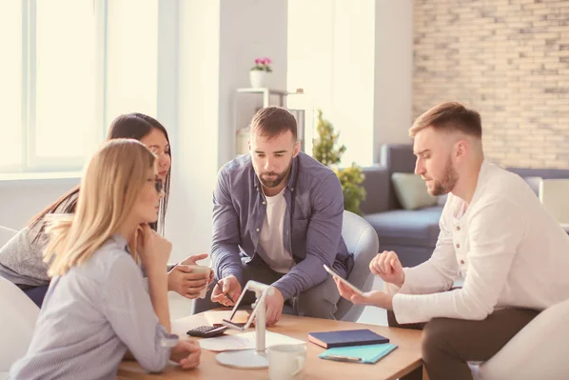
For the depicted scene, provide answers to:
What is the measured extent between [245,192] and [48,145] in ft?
7.89

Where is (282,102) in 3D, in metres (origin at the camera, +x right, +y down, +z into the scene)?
(-0.02, -0.72, 6.21)

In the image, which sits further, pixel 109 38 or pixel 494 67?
pixel 494 67

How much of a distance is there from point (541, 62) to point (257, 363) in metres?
7.39

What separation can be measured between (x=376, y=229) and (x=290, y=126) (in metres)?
4.03

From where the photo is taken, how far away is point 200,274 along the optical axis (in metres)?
2.45

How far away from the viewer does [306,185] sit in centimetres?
322

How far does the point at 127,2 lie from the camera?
5538 mm

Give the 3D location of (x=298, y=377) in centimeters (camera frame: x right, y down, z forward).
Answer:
(4, 48, 193)

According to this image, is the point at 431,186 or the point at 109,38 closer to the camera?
the point at 431,186

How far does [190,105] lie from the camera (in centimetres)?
576

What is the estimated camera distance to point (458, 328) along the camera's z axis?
7.11ft

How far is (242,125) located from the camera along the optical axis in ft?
19.4

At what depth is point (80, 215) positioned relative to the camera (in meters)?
1.94

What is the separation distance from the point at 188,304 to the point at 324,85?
3.78m

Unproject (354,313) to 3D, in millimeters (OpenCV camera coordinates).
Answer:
(305, 540, 3319)

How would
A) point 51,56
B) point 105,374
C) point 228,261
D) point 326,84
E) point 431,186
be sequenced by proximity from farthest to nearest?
point 326,84 → point 51,56 → point 228,261 → point 431,186 → point 105,374

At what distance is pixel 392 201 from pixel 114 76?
3.48m

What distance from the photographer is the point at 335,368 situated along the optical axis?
2.08 meters

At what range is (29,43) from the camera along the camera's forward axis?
492 cm

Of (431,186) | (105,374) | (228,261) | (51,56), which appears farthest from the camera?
(51,56)

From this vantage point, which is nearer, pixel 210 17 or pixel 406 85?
pixel 210 17

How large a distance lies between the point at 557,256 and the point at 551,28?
6939 mm
